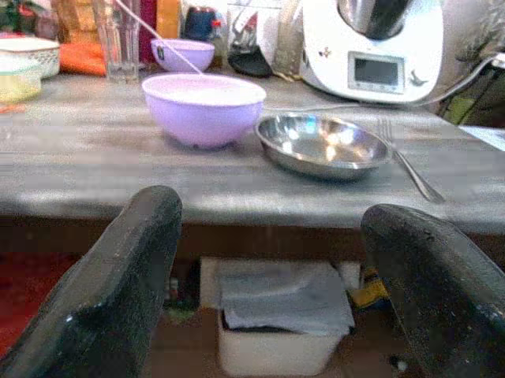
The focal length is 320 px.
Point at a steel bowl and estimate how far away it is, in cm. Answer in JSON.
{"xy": [327, 147], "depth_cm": 40.1}
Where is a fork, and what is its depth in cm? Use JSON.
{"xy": [424, 188], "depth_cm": 34.5}
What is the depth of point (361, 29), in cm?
65.0
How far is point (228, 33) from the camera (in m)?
0.782
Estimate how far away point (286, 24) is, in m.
0.784
